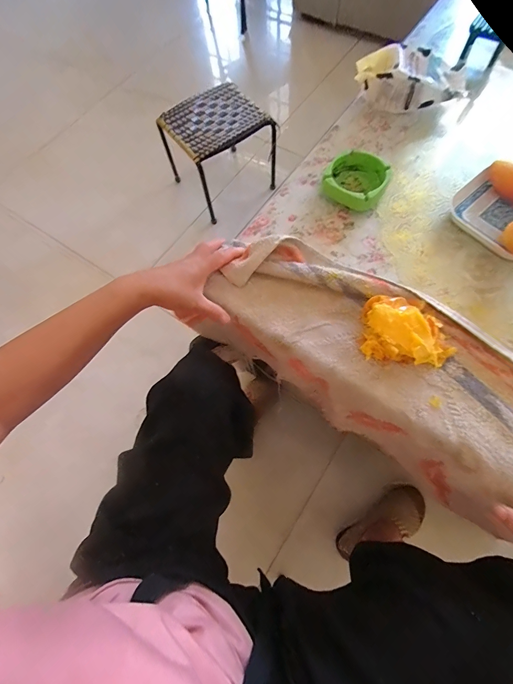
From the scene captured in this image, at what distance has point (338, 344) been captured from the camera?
1.384ft

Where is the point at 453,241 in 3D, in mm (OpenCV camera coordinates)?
(299, -153, 478)

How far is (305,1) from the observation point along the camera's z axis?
149.7 centimetres

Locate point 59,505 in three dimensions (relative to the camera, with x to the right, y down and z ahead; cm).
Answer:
(-48.9, 40.5, 81.1)

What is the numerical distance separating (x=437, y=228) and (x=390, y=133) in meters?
0.219

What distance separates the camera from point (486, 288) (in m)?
0.449

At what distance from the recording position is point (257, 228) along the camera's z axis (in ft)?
1.668

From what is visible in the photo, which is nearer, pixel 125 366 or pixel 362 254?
pixel 362 254

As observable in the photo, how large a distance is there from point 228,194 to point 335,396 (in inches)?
39.95

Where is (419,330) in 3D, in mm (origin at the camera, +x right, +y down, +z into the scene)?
(203, -15, 392)

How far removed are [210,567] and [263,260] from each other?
18.90 inches

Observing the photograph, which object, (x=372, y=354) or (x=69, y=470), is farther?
(x=69, y=470)

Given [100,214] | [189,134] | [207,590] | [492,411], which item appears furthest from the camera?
[100,214]

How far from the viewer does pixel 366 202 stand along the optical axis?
1.575 ft

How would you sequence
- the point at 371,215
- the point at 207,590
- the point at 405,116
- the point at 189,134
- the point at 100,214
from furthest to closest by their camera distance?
1. the point at 100,214
2. the point at 189,134
3. the point at 405,116
4. the point at 371,215
5. the point at 207,590

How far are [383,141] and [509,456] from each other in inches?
20.84

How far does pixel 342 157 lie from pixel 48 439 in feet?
2.985

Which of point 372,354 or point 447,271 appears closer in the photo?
point 372,354

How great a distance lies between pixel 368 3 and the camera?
4.418 feet

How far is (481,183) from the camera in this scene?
494 millimetres

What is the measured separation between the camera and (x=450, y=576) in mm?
425

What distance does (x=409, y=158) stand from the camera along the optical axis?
1.777ft

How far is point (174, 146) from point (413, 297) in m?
1.078
